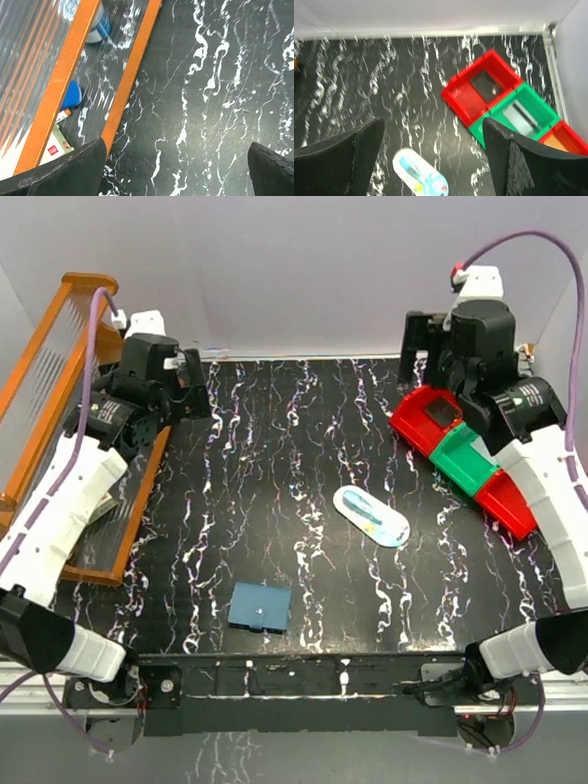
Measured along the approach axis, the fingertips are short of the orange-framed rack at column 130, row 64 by twenty-five centimetres.
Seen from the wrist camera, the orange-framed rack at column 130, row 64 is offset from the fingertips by eight centimetres to the left.
